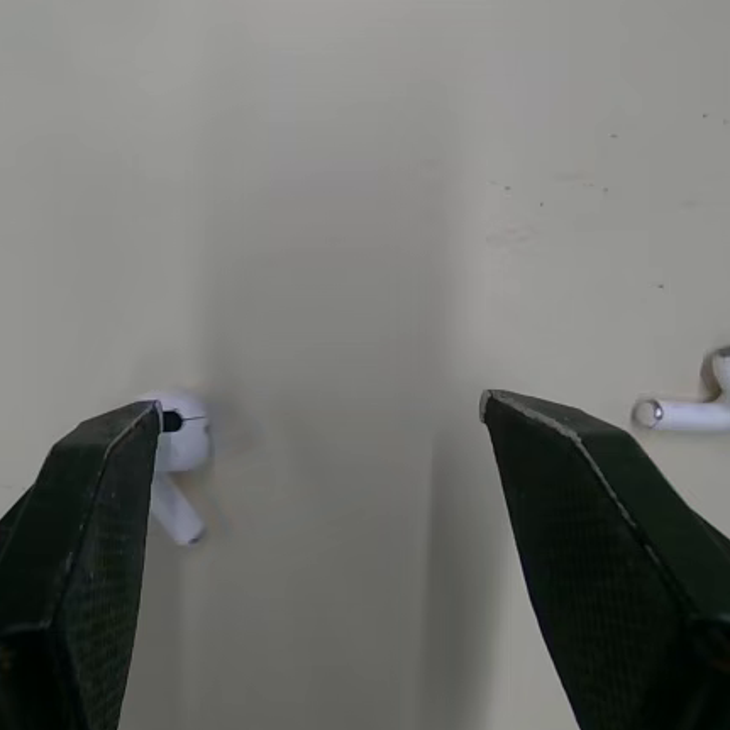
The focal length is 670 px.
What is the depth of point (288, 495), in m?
0.123
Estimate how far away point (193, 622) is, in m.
0.122
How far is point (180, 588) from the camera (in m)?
0.122
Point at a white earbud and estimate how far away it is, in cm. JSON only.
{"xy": [185, 449], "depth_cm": 11.6}
